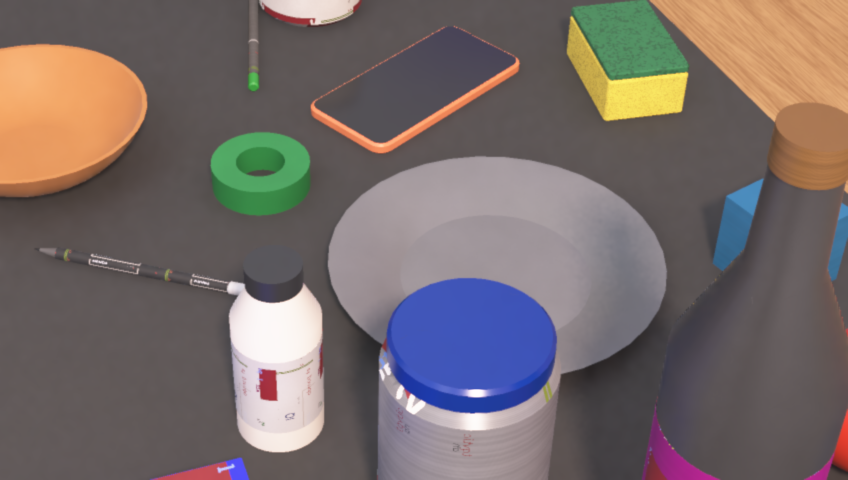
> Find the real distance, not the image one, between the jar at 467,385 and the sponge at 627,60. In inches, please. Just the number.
17.2
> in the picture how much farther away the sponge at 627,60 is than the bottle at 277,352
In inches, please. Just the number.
10.9
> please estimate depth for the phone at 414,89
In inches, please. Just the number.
41.5
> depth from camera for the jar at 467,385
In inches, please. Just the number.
25.8
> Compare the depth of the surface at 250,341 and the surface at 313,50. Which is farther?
surface at 313,50
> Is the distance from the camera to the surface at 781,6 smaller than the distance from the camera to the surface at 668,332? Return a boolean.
false
